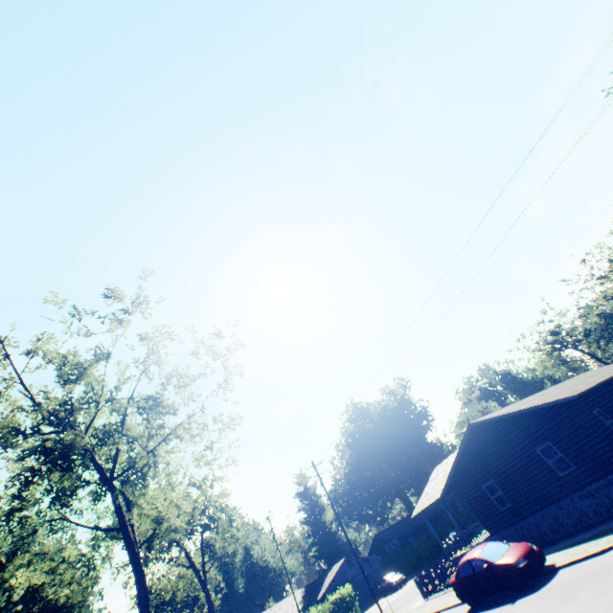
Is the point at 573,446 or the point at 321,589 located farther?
the point at 321,589

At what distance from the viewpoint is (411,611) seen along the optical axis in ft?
68.9

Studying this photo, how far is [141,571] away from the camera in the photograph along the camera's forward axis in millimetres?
16172

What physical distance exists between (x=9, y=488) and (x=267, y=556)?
67069mm

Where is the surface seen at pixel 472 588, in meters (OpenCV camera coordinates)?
(7.76, 13.16, 14.30)

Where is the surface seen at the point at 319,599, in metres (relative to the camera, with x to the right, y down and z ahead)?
(1.75, 39.59, 41.47)

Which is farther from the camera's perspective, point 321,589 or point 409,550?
point 409,550

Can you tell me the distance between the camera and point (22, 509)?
58.4 feet

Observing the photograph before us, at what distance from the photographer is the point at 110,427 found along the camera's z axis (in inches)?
599

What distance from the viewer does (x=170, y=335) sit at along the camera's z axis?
19.9 m

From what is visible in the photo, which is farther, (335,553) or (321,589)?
(335,553)

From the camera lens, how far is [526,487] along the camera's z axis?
61.5ft

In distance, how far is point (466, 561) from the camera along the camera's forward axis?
14.7 m

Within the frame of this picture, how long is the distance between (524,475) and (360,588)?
38.0m

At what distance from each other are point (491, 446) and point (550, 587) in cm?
979

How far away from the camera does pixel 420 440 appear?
62.8 meters

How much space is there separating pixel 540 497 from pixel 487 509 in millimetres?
3997

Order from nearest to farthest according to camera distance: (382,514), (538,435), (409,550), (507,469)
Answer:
1. (538,435)
2. (507,469)
3. (409,550)
4. (382,514)

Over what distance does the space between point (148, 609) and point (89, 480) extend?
35.5 ft

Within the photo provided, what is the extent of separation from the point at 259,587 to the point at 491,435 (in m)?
69.6

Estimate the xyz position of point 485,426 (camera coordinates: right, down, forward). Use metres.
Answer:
(12.06, 8.11, 20.69)

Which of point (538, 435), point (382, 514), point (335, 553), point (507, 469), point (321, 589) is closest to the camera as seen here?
point (538, 435)

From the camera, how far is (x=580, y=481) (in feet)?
54.1
